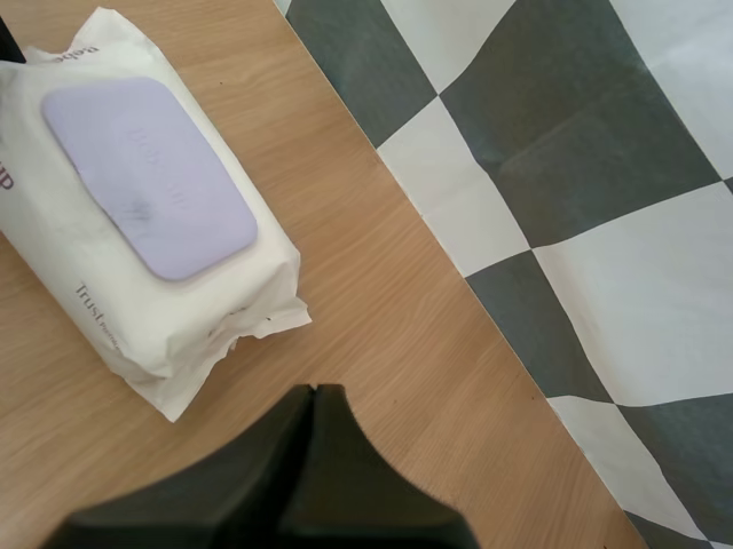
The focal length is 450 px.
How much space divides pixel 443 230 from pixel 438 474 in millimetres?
219

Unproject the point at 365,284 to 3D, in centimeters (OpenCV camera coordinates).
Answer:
(-0.3, 0.4, 37.6)

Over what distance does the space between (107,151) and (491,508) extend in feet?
1.26

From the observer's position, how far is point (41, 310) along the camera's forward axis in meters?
0.25

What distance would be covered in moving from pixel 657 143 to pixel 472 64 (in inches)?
5.63

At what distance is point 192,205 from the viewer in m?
0.23

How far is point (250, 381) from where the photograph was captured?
298mm

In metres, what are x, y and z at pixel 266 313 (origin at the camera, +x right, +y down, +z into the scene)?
(-0.065, 0.022, 0.280)

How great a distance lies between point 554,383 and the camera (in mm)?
435

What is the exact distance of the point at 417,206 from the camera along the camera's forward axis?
17.10 inches

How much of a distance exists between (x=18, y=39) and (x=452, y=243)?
0.36 meters

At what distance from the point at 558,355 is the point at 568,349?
0.02 m

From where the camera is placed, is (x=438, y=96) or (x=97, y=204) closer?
(x=97, y=204)

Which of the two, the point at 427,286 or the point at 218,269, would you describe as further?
the point at 427,286

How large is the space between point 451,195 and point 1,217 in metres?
0.32

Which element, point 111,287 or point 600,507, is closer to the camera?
point 111,287

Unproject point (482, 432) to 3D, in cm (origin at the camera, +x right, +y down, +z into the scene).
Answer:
(10.2, 13.8, 39.7)

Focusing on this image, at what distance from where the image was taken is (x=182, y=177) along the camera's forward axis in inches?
9.18

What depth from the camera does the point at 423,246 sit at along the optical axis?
426 mm

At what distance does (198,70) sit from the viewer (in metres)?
0.35

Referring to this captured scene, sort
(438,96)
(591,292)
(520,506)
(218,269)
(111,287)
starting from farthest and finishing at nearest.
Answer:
(520,506) → (438,96) → (591,292) → (218,269) → (111,287)

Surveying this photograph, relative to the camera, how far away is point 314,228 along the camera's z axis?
1.193 ft

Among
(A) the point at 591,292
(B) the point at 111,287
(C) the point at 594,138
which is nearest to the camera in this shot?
(B) the point at 111,287
